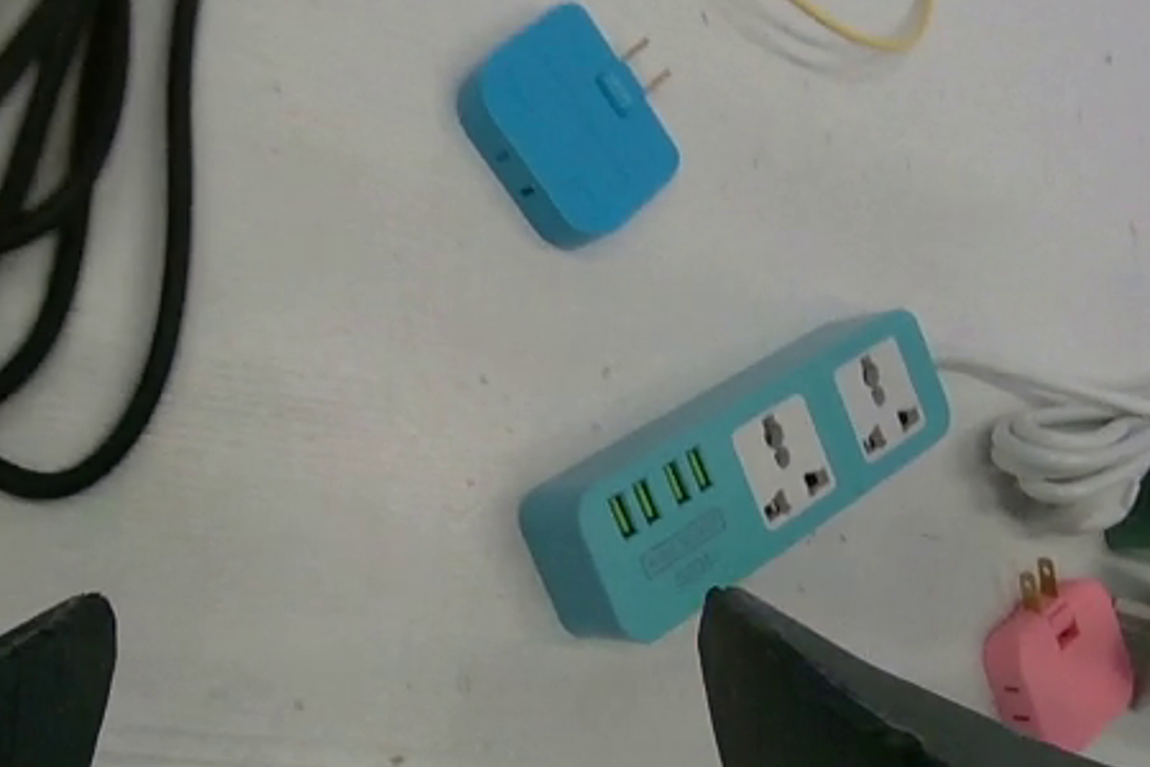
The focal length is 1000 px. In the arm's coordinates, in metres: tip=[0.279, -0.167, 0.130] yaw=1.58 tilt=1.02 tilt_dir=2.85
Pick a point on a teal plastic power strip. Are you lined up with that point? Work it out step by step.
Teal plastic power strip: pixel (716, 487)
Going straight down, the gripper lands at: (224, 584)
Error right in the image ≈ 0.136 m
Error up in the image ≈ 0.027 m
Image right, in the arm's axes = (cos(yaw), sin(yaw)) = (cos(1.58), sin(1.58)) = (-0.009, 1.000)
Image up, in the arm's axes = (-sin(yaw), cos(yaw)) = (-1.000, -0.009)
Move = error right · image right + error up · image up = 0.136 · (-0.009, 1.000) + 0.027 · (-1.000, -0.009) = (-0.028, 0.136) m
Goal = tip + move = (0.279, -0.167) + (-0.028, 0.136) = (0.251, -0.031) m
Length of the move = √((-0.028)² + 0.136²) = 0.139 m
Lined up (within 0.02 m)? 0.139 ≥ 0.02, so no
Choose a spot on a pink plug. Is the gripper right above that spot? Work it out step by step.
Pink plug: pixel (1056, 663)
Going straight down, the gripper lands at: (224, 584)
Error right in the image ≈ 0.320 m
Error up in the image ≈ -0.035 m
Image right, in the arm's axes = (cos(yaw), sin(yaw)) = (cos(1.58), sin(1.58)) = (-0.009, 1.000)
Image up, in the arm's axes = (-sin(yaw), cos(yaw)) = (-1.000, -0.009)
Move = error right · image right + error up · image up = 0.320 · (-0.009, 1.000) + (-0.035) · (-1.000, -0.009) = (0.032, 0.320) m
Goal = tip + move = (0.279, -0.167) + (0.032, 0.320) = (0.311, 0.153) m
Length of the move = √(0.032² + 0.320²) = 0.322 m
Lined up (within 0.02 m)? 0.322 ≥ 0.02, so no
